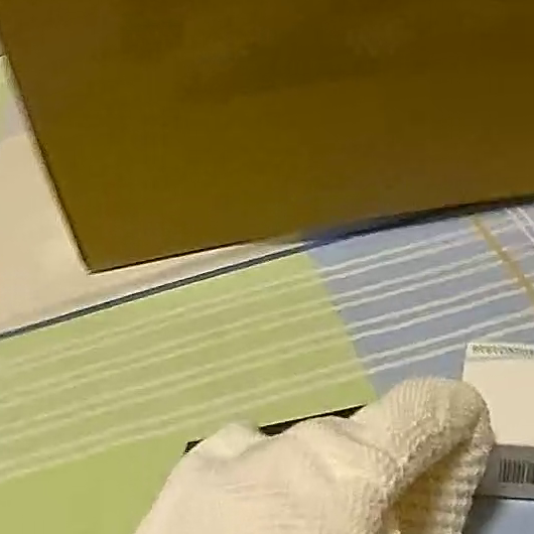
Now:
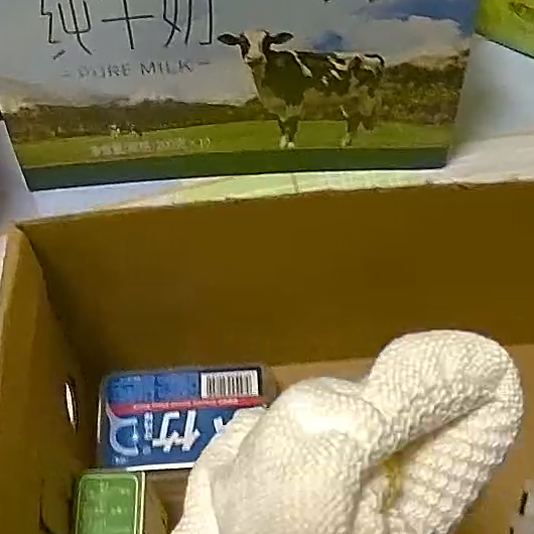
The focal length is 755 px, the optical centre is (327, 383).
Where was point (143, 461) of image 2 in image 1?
hidden
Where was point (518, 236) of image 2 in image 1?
out of view
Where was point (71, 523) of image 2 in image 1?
hidden
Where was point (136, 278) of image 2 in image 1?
out of view
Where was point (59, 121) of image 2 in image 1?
out of view
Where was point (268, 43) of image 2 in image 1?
out of view
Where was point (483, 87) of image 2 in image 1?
out of view
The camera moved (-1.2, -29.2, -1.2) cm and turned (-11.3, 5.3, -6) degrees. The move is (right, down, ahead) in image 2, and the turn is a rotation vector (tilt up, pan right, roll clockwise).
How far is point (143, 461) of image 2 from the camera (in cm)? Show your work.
In image 1: hidden, so can't triangulate
Depth by eye ≈ 32.7 cm
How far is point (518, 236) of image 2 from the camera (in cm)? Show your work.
In image 1: out of view, so can't triangulate
Depth by eye ≈ 31.4 cm
